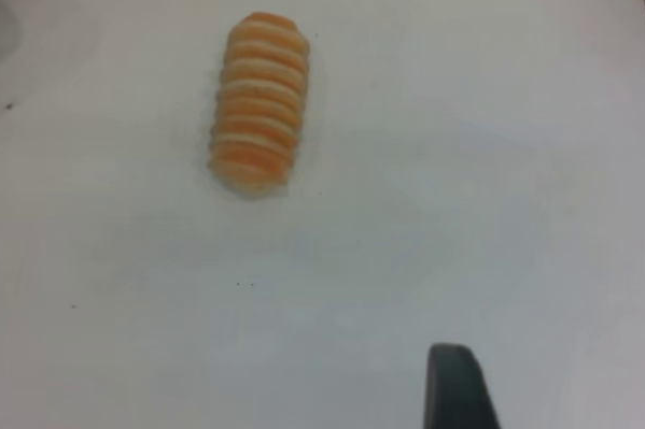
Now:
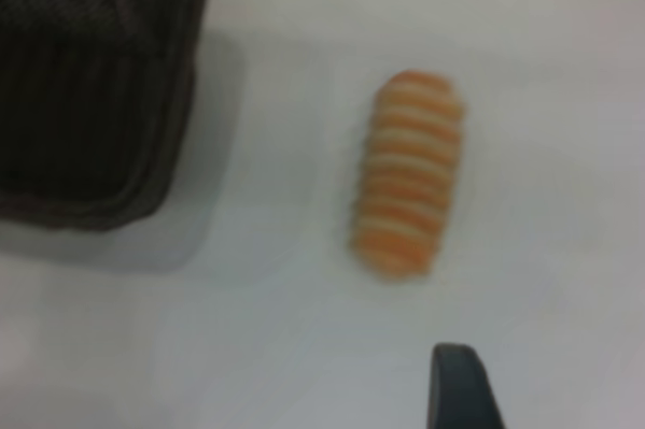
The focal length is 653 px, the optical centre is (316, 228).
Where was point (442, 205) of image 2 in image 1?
[294, 123]
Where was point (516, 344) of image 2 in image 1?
[367, 242]
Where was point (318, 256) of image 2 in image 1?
[185, 182]
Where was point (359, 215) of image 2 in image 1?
[220, 134]
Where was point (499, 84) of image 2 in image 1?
[341, 32]
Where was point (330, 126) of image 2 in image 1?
[191, 70]
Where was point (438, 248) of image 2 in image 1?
[295, 164]
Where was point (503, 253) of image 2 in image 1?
[352, 169]
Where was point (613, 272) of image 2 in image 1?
[444, 178]
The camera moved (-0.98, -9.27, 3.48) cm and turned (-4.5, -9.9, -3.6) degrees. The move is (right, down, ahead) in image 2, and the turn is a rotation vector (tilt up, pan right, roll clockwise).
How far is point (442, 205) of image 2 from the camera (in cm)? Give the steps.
Same point in image 1: (294, 123)
Lens distortion: small
With the camera's turn undone = (294, 123) rotated by (4.5, 9.9, 3.6) degrees = (416, 71)
Shift in y = 71 - 205 = -134 px
Pixels from centre = 71 - 228 = -157 px
Depth = (focal length · move down - pixels from centre · move ahead) / shift = (653 · (-9.27) - (-157) · 3.48) / (-134) = (-6053.31 - (-546.36)) / (-134) = -5506.95 / (-134) = 41.1 cm
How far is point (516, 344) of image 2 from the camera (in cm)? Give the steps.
Same point in image 1: (367, 242)
Lens distortion: small
With the camera's turn undone = (367, 242) rotated by (4.5, 9.9, 3.6) degrees = (484, 197)
Shift in y = 197 - 344 = -147 px
Pixels from centre = 197 - 228 = -31 px
Depth = (focal length · move down - pixels from centre · move ahead) / shift = (653 · (-9.27) - (-31) · 3.48) / (-147) = (-6053.31 - (-107.88)) / (-147) = -5945.43 / (-147) = 40.4 cm
